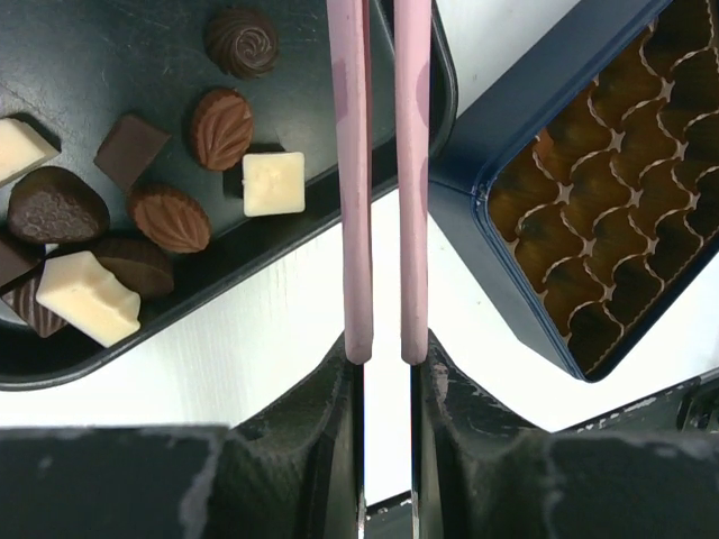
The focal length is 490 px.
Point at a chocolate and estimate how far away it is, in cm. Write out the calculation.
Position in the image: (58, 213)
Opposite edges: (58, 167), (58, 243)
Apparent size = 243 - 167 = 76 px
Actual size ~ 2.8 cm
Depth = focal length * actual size / apparent size = 490 * 2.8 / 76 = 18.1 cm
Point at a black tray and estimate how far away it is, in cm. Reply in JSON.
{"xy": [88, 61], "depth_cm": 18.0}
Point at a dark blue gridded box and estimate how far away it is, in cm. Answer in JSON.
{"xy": [591, 207], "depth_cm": 28.1}
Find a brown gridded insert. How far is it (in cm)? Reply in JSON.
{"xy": [617, 191], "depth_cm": 28.2}
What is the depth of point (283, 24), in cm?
20.8
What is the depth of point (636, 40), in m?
0.258
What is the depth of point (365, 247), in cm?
10.7
